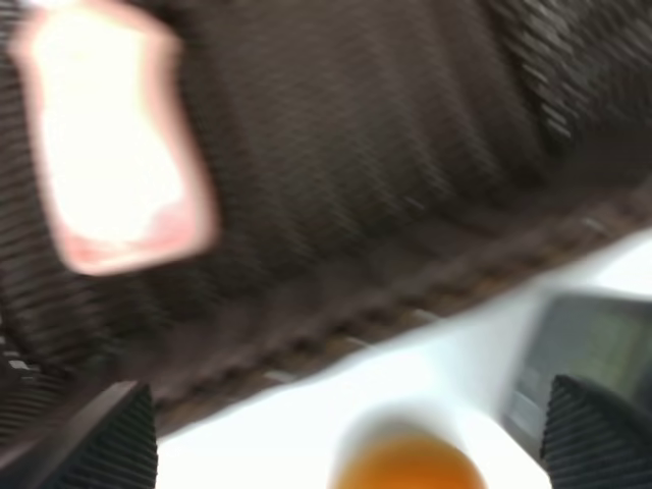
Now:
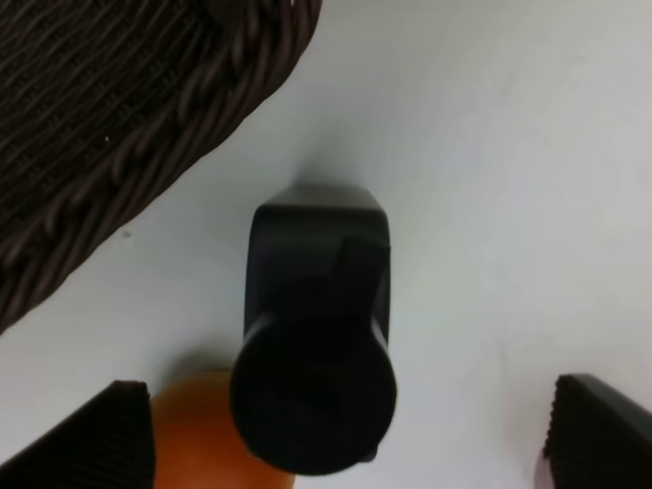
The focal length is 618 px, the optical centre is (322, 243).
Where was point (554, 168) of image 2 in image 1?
out of view
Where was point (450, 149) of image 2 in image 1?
out of view
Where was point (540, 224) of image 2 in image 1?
out of view
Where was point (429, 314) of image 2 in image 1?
hidden
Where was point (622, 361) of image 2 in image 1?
out of view
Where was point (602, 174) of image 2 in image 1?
out of view
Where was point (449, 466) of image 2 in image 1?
out of view
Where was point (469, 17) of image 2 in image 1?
out of view
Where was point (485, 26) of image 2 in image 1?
out of view
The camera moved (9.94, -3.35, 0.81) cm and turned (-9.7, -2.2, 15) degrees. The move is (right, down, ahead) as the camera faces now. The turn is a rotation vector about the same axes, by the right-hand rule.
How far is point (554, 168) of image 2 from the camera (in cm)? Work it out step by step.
Match in image 1: out of view, so can't triangulate
Depth ≈ 25.8 cm
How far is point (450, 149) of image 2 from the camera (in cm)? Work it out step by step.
Match in image 1: out of view, so can't triangulate
Depth ≈ 26.0 cm
